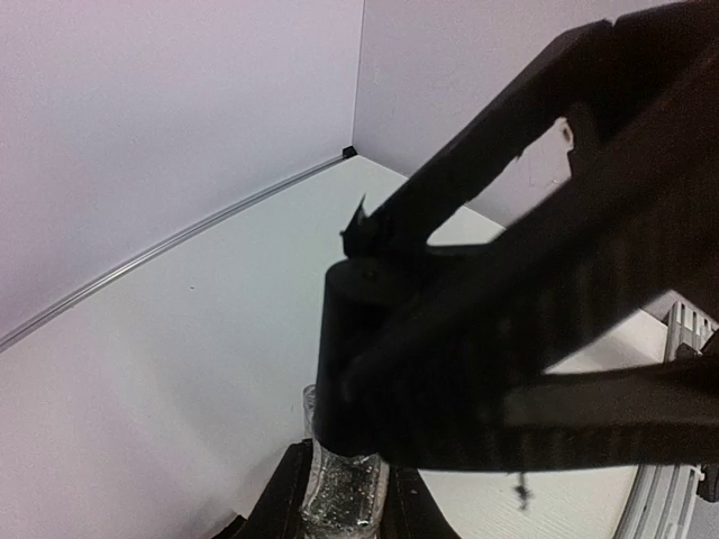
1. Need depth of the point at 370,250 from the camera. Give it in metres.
0.082m.
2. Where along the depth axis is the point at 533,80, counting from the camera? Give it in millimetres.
70mm.
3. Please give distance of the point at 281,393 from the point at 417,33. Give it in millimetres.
639mm.
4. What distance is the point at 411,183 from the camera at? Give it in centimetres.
7.7cm.
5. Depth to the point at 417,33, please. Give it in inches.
24.2in.
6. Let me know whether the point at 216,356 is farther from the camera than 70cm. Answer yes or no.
No.
